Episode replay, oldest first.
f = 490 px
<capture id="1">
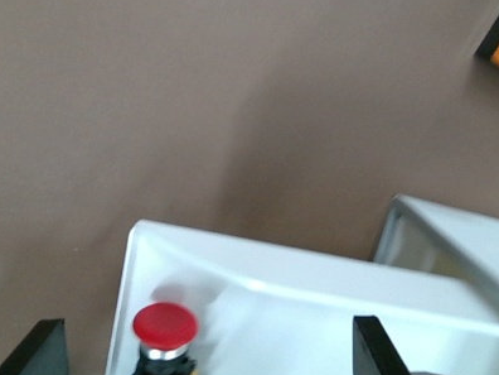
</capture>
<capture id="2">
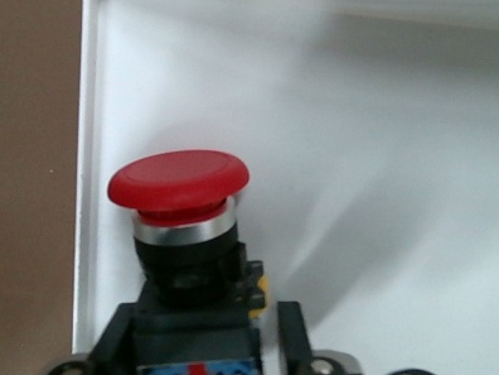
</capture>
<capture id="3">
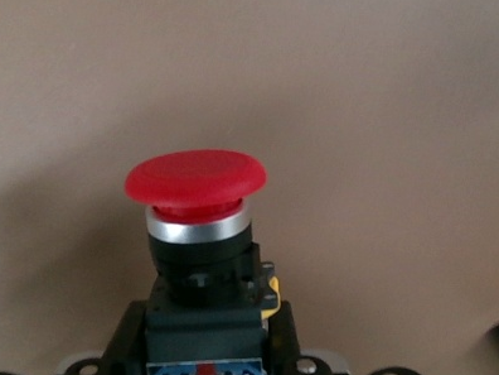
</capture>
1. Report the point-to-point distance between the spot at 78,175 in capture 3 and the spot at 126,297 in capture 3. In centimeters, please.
Around 10.7 cm.
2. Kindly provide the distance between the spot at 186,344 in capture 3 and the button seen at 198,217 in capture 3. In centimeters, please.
The distance is about 3.5 cm.
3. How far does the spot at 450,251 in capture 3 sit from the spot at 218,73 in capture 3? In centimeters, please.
Just about 22.1 cm.
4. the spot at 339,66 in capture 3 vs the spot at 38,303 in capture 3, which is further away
It's the spot at 38,303 in capture 3.
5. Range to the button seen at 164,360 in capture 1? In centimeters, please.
Its depth is about 28.8 cm.
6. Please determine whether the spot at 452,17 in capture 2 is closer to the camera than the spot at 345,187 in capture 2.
yes
